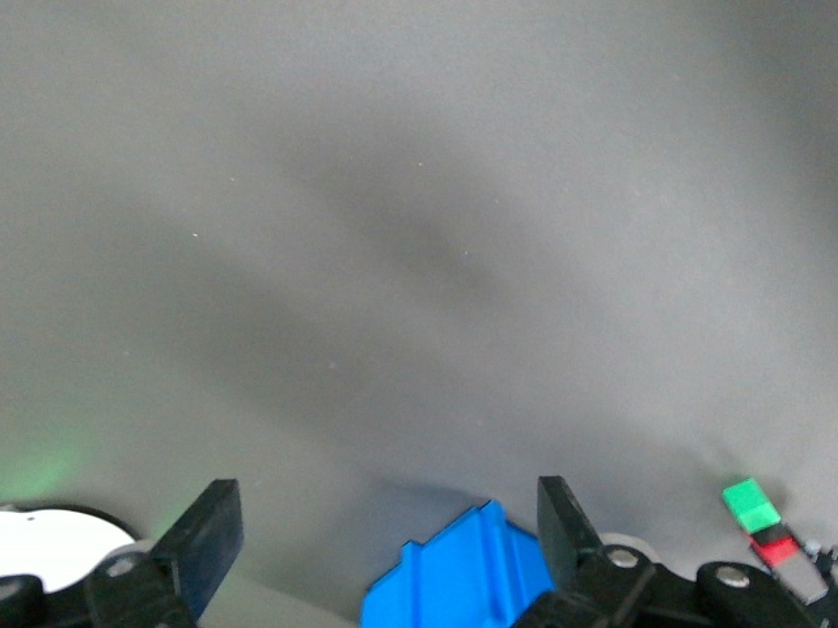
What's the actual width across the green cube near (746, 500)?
Looks like 4.0 centimetres.
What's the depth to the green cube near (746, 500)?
54.3 centimetres from the camera.
